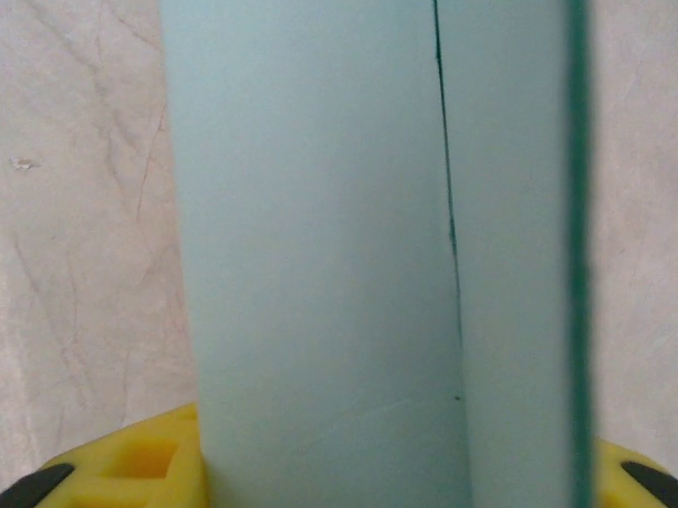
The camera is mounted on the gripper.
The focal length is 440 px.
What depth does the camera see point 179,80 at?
2.4 inches

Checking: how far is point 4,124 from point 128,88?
2.1 inches

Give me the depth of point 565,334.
9.4 inches

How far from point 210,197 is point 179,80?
0.7 inches

